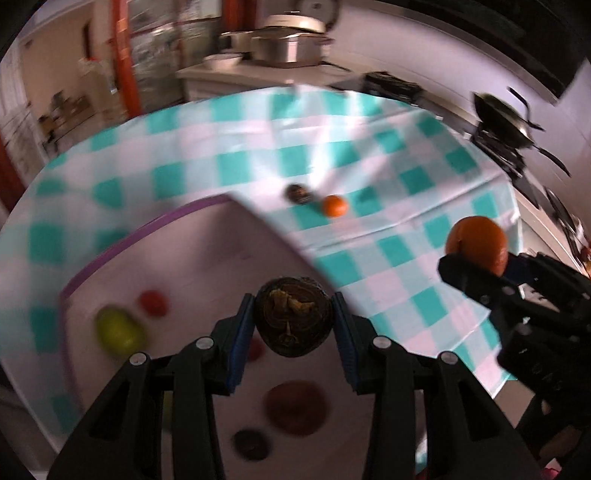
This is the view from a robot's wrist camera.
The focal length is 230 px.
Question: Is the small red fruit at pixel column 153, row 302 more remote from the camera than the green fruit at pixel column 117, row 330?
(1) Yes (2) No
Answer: (1) Yes

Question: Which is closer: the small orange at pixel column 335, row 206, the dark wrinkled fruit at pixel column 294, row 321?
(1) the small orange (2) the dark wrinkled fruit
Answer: (2) the dark wrinkled fruit

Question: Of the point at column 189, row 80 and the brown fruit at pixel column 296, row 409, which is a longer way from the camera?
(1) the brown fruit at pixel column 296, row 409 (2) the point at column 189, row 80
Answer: (2) the point at column 189, row 80

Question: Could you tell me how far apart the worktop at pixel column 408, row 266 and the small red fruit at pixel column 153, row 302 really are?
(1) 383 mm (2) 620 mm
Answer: (1) 383 mm

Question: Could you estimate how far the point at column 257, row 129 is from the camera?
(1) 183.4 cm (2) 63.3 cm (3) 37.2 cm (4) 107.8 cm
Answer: (3) 37.2 cm

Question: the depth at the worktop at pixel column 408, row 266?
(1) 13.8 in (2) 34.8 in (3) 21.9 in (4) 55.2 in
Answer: (1) 13.8 in

